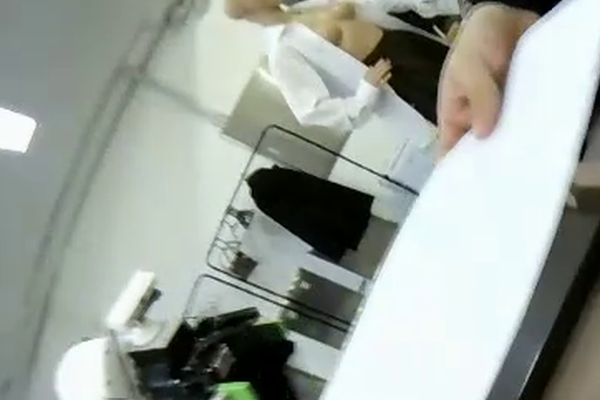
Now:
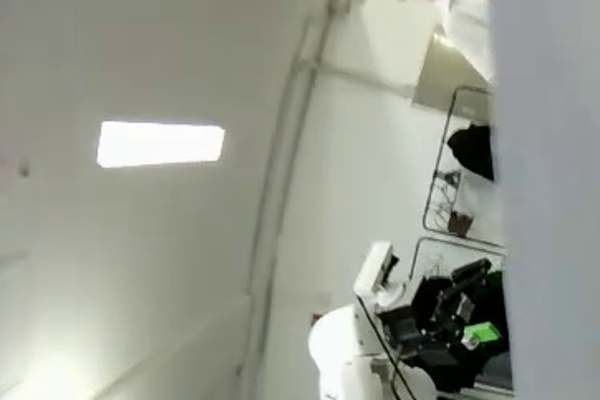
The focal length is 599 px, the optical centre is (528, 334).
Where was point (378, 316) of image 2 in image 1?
[130, 355]
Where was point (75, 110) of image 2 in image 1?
out of view
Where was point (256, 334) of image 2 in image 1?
[27, 350]
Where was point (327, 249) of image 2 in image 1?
[109, 271]
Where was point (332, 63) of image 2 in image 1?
[154, 76]
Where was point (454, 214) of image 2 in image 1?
[240, 255]
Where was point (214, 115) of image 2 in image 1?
[31, 105]
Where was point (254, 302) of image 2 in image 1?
[30, 315]
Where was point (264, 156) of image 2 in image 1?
[67, 160]
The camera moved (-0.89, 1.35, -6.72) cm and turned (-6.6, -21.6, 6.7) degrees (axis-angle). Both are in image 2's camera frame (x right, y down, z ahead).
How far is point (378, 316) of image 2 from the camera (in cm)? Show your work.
Match in image 1: (130, 355)
Lens distortion: too large to triangulate
Depth by eye ≈ 73.1 cm
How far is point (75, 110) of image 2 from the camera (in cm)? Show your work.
Match in image 1: out of view, so can't triangulate
Depth by eye ≈ 164.0 cm
